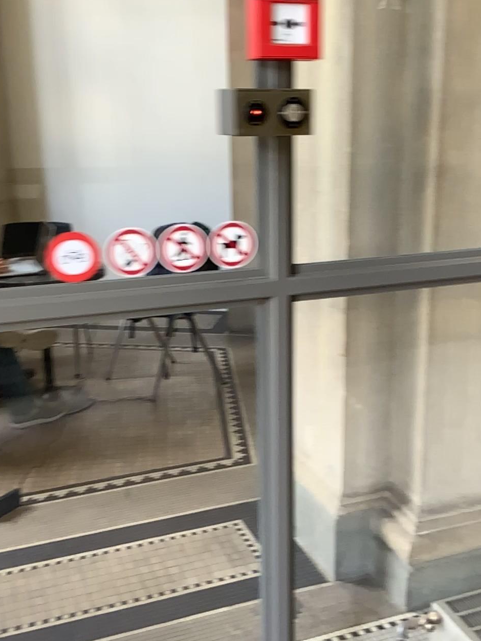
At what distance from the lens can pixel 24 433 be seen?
395 centimetres

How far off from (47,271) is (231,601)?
137 cm

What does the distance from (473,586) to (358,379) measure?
738 mm

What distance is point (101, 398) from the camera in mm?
4341

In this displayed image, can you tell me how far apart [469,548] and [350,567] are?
1.32 ft

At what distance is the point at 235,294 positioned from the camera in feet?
5.69

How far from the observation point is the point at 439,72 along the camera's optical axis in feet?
7.34

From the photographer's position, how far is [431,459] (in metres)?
2.54

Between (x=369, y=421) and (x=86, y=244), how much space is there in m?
1.26

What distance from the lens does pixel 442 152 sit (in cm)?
231

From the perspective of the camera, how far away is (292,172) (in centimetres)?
250

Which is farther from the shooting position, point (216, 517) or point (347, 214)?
point (216, 517)

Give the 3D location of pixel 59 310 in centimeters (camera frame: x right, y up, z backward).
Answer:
(-35, 2, -162)

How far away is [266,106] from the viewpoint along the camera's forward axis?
154 centimetres

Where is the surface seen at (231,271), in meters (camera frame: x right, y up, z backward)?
(-0.02, 0.10, -1.71)

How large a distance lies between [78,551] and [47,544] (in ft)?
0.44

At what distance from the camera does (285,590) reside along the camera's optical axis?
6.53 feet

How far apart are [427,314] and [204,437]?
1697 millimetres

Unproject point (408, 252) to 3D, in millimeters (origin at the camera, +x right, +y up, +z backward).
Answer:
(495, 200, -2398)
